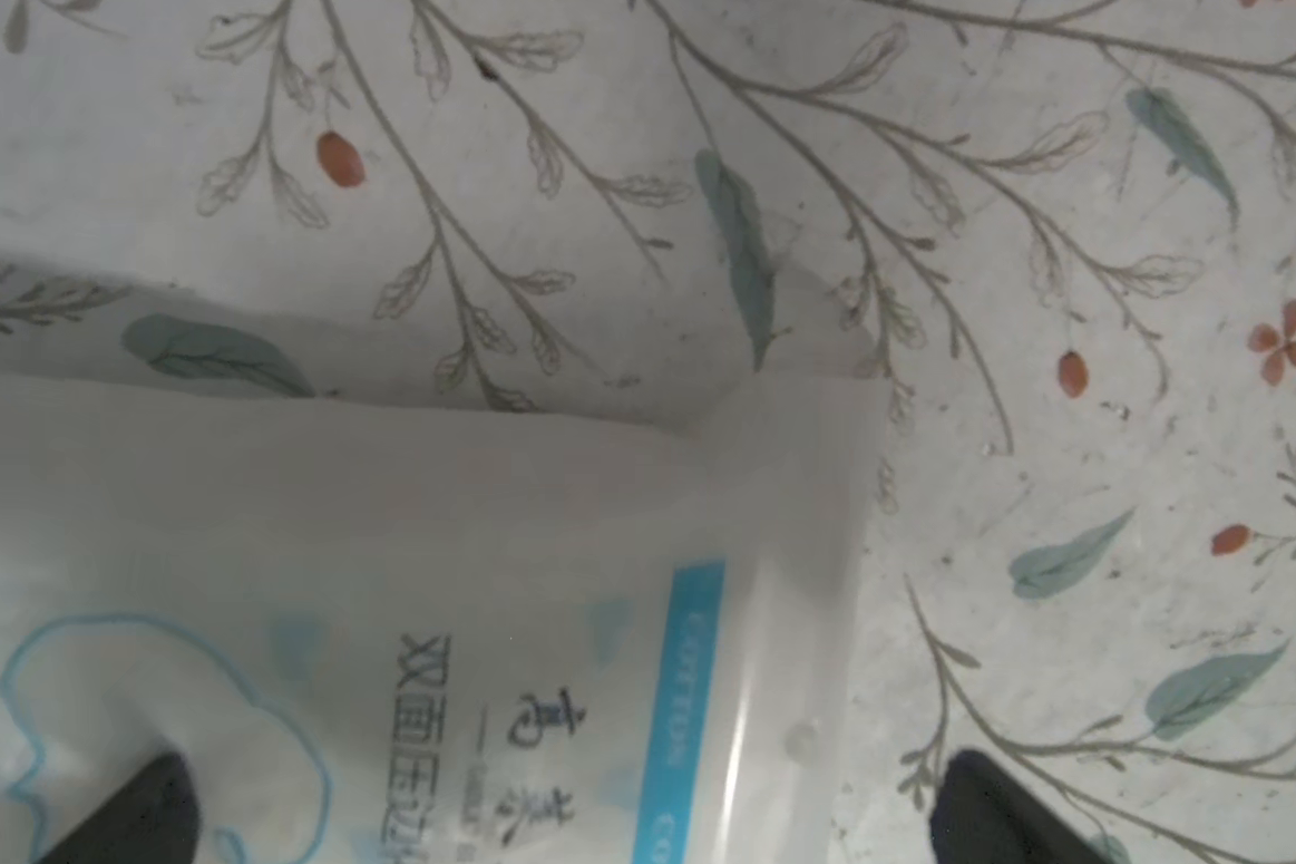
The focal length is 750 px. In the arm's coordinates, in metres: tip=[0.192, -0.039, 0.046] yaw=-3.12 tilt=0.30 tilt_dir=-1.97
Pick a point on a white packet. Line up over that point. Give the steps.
White packet: pixel (478, 643)
Spot straight below the gripper: (556, 786)
Gap right in the image ≈ -0.010 m
Gap up in the image ≈ 0.020 m
Image right, in the arm's axes = (cos(yaw), sin(yaw)) = (cos(-3.12), sin(-3.12)) = (-1.000, -0.022)
Image up, in the arm's axes = (-sin(yaw), cos(yaw)) = (0.022, -1.000)
Move = gap right × image right + gap up × image up = -0.010 × (-1.000, -0.022) + 0.020 × (0.022, -1.000) = (0.010, -0.020) m
Goal = tip + move = (0.192, -0.039) + (0.010, -0.020) = (0.202, -0.059) m
Distance to move = √(0.010² + (-0.020)²) = 0.022 m
Lined up already (within 0.02 m)? 0.022 ≥ 0.02, so no
